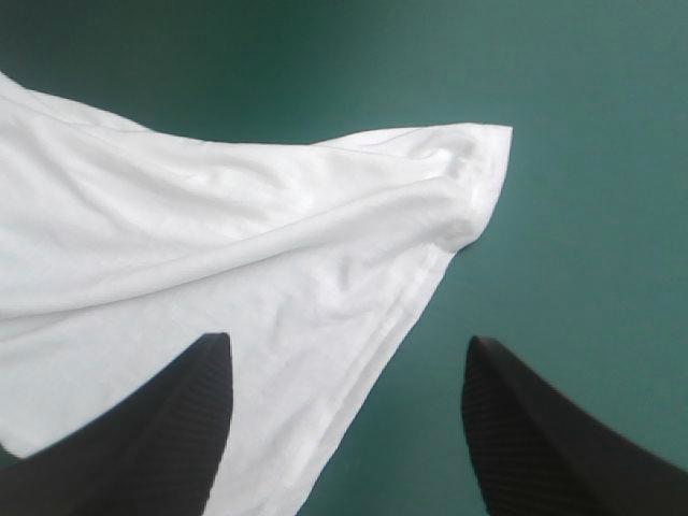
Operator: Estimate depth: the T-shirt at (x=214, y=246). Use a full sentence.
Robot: The distance from the camera to the T-shirt at (x=214, y=246) is 36.4 cm.
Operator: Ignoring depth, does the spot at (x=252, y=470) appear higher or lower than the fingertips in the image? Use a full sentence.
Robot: In the image, the spot at (x=252, y=470) appears lower than the fingertips.
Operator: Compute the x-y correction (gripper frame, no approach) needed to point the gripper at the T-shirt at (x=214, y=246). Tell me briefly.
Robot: It's 9.0 cm to the left and 6.4 cm down.
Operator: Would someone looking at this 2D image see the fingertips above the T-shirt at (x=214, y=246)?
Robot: No.
